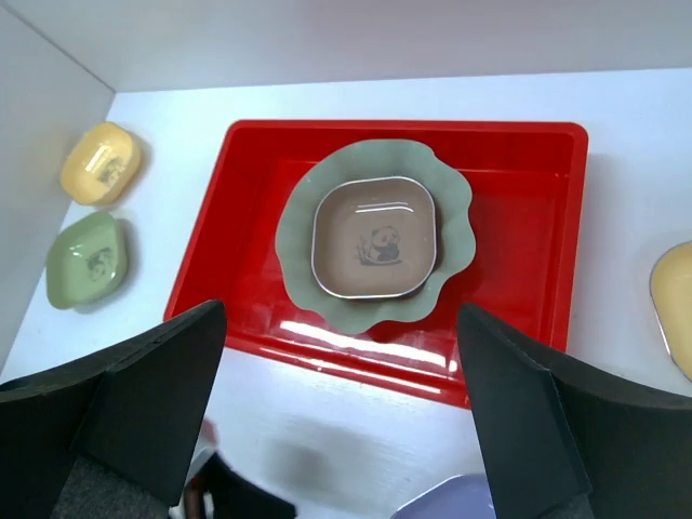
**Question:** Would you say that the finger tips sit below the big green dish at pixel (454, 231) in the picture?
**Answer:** yes

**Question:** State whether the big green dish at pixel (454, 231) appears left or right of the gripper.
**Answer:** right

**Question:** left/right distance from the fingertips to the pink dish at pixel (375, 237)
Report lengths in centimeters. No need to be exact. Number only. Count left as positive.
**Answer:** -3

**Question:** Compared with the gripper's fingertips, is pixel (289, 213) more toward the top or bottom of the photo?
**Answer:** top

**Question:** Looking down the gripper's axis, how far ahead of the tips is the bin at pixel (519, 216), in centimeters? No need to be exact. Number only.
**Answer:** 26

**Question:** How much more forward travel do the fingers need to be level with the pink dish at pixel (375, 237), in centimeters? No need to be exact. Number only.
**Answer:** 27

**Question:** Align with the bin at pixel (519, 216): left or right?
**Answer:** right

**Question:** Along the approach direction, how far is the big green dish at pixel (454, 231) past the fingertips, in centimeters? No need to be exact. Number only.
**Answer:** 23

